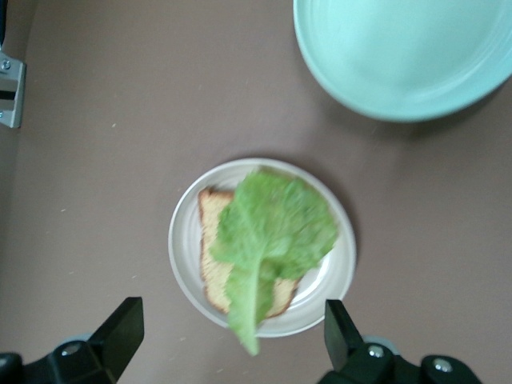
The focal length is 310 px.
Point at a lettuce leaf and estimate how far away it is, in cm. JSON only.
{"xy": [278, 230], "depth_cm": 30.0}
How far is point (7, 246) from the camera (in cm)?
43.9
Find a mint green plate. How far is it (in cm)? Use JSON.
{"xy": [398, 60], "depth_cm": 27.6}
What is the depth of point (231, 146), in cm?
33.6
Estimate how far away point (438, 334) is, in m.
0.331
